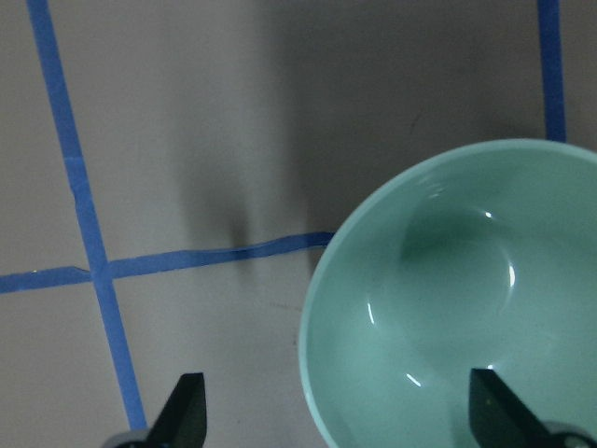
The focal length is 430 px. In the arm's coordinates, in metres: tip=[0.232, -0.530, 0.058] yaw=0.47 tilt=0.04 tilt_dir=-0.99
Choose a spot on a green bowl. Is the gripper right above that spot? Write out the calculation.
Green bowl: at (461, 270)
Where the gripper would land: (331, 361)
Gap right in the image ≈ 0.068 m
Gap up in the image ≈ 0.025 m
Image right, in the arm's axes = (cos(yaw), sin(yaw)) = (cos(0.47), sin(0.47)) = (0.892, 0.453)
Image up, in the arm's axes = (-sin(yaw), cos(yaw)) = (-0.453, 0.892)
Move = gap right × image right + gap up × image up = 0.068 × (0.892, 0.453) + 0.025 × (-0.453, 0.892) = (0.049, 0.053) m
Goal = tip + move = (0.232, -0.530) + (0.049, 0.053) = (0.281, -0.477) m
Distance to move = √(0.049² + 0.053²) = 0.072 m
Lined up (within 0.02 m)? 0.072 ≥ 0.02, so no
